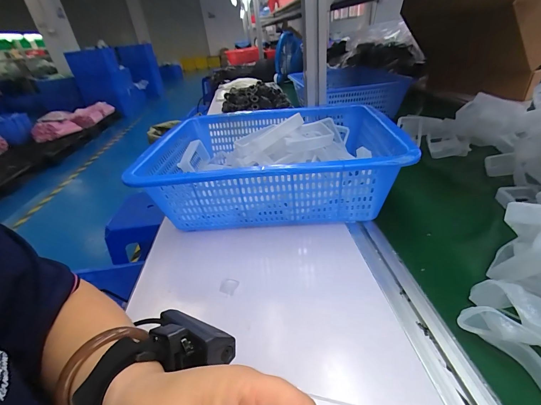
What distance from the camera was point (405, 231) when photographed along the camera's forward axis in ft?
3.398

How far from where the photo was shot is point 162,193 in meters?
0.378

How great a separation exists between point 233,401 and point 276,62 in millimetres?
1959

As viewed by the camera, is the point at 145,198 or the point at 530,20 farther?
the point at 145,198

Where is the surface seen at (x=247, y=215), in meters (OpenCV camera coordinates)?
(-0.035, 0.019, 0.407)

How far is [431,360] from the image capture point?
0.253m

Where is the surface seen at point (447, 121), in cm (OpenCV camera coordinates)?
(42.4, -19.4, 65.8)

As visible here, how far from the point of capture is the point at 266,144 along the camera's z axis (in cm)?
45.3

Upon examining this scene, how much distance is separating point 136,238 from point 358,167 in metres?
0.954

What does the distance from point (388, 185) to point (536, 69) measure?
2.882ft

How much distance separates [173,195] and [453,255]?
1004 mm

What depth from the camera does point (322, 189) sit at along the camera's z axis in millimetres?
367

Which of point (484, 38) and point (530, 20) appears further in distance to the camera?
point (484, 38)

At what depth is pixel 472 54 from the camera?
1.016 meters

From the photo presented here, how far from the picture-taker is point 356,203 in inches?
15.14

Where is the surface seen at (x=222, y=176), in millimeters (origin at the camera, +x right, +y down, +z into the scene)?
(-60, -32, 340)

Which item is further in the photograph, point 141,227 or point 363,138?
point 141,227

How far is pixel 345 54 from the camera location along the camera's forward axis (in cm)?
140.1

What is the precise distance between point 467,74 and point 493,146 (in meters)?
0.684

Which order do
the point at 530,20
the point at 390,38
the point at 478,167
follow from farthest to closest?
1. the point at 390,38
2. the point at 530,20
3. the point at 478,167

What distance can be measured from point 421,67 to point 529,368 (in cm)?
125.6

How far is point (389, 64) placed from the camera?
3.602 ft

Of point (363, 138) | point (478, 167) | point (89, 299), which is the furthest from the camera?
point (478, 167)
